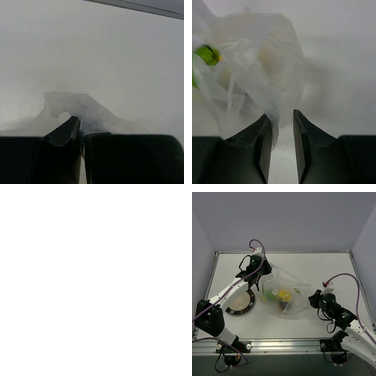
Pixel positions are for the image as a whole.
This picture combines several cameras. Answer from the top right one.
(1) Could you estimate how far the spot at pixel [301, 26] is from the camera?
Solution: It's roughly 32.0 cm from the lens.
(2) Could you estimate how far the spot at pixel [316, 14] is from the camera?
Solution: It's roughly 31.1 cm from the lens.
(3) Could you estimate how far the spot at pixel [321, 121] is from the camera?
Solution: It's roughly 26.7 cm from the lens.
(4) Could you estimate how far the spot at pixel [356, 55] is from the camera?
Solution: It's roughly 26.4 cm from the lens.
(5) Could you estimate how far the spot at pixel [246, 5] is from the camera?
Solution: It's roughly 40.0 cm from the lens.
